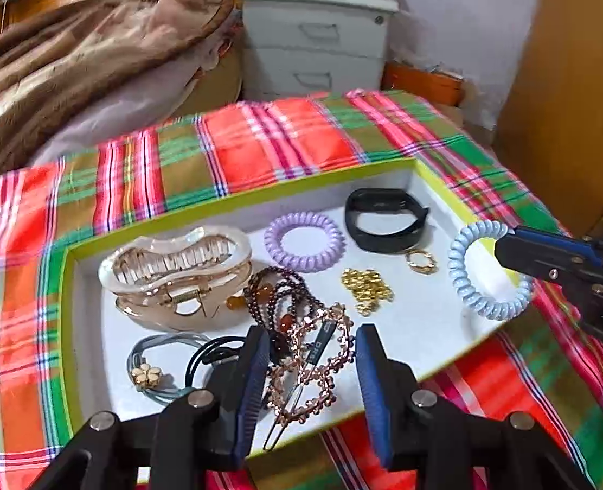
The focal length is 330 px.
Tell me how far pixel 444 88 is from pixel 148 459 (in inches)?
48.56

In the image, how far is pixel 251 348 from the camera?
0.099 m

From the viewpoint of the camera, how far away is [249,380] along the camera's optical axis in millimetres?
85

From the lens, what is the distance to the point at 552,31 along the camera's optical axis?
73.0 cm

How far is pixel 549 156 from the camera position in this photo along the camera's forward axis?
2.781 ft

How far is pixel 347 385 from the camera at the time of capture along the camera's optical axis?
17.1cm

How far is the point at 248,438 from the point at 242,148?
0.857ft

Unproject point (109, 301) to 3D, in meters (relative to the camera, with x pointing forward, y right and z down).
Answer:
(0.194, -0.128, 0.037)

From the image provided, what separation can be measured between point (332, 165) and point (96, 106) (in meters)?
0.398

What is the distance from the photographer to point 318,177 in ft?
0.779

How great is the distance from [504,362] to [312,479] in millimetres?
143

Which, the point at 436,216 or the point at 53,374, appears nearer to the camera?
the point at 53,374

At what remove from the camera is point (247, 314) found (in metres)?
0.195

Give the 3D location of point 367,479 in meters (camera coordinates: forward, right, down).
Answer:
(0.140, 0.033, 0.122)

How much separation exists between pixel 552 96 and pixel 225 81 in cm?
104.1

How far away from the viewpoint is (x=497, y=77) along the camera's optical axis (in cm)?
108.5

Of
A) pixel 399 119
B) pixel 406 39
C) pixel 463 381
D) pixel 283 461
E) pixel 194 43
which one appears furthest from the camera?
pixel 406 39

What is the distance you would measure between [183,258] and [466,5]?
135.6 centimetres

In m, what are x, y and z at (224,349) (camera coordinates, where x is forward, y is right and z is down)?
(0.164, -0.040, 0.054)

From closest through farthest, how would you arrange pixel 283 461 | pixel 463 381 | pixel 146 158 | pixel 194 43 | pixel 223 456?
pixel 223 456 → pixel 283 461 → pixel 463 381 → pixel 146 158 → pixel 194 43

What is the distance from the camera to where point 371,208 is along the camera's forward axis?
0.255 m

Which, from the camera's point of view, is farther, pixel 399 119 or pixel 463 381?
pixel 399 119

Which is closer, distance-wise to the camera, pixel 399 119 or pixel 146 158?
pixel 146 158
